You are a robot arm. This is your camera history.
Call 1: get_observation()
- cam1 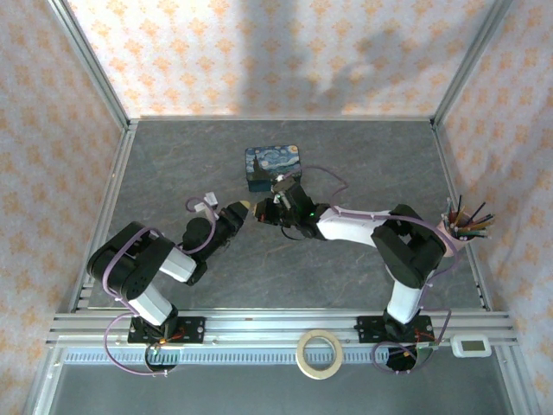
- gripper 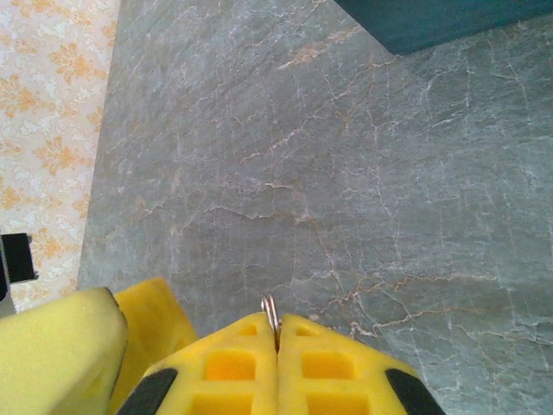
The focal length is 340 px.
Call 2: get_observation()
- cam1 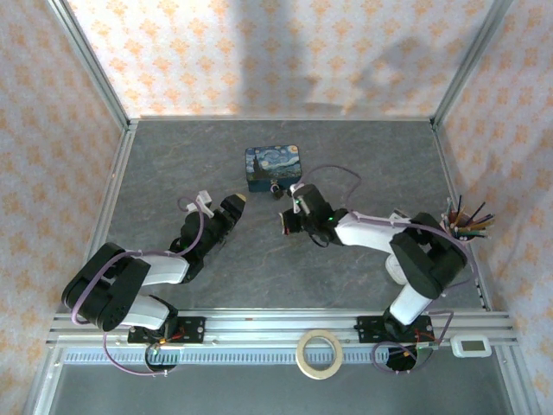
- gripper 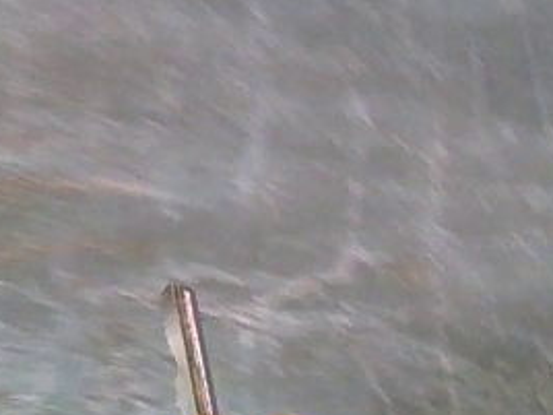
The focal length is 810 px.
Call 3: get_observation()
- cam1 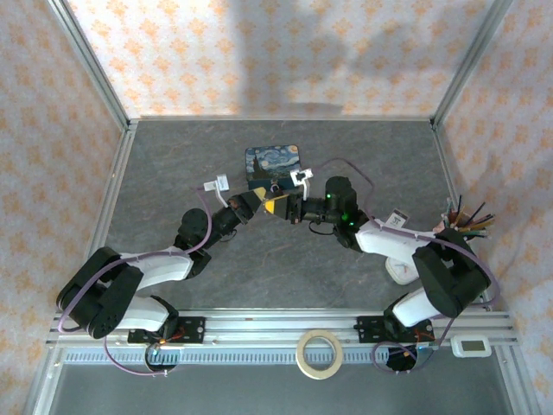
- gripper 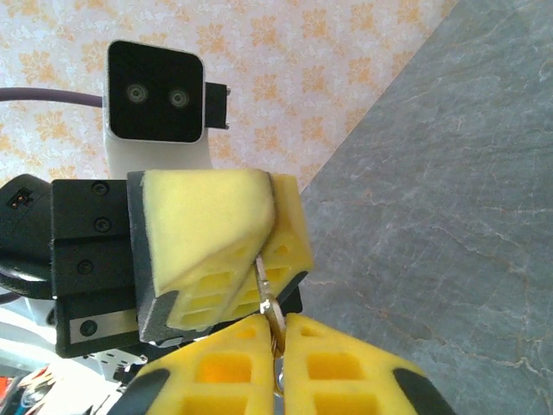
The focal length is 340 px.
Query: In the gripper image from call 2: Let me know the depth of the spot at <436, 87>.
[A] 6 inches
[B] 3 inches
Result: A
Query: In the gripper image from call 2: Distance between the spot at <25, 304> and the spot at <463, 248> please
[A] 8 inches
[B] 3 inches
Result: B
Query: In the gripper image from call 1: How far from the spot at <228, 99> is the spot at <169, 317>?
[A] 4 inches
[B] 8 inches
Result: B
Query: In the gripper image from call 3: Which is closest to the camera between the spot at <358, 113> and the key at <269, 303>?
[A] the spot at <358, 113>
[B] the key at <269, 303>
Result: B
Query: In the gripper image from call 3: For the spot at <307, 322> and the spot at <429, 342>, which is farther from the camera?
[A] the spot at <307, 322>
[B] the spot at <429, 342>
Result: B
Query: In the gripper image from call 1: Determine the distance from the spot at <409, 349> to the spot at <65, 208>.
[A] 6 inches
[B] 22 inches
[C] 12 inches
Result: B
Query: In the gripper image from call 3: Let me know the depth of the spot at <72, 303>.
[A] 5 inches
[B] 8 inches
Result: A
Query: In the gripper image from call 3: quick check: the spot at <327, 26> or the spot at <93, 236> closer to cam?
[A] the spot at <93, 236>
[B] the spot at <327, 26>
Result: A
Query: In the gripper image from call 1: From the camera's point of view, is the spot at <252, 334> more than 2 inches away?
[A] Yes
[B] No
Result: A
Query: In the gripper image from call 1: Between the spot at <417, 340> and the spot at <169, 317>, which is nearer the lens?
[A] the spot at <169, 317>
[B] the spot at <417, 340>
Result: A
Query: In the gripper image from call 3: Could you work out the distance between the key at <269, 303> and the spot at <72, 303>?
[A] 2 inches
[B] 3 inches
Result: B
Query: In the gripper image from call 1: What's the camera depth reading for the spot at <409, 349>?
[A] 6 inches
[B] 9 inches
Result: A
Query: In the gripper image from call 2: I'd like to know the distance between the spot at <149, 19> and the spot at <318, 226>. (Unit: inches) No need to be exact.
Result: 2 inches
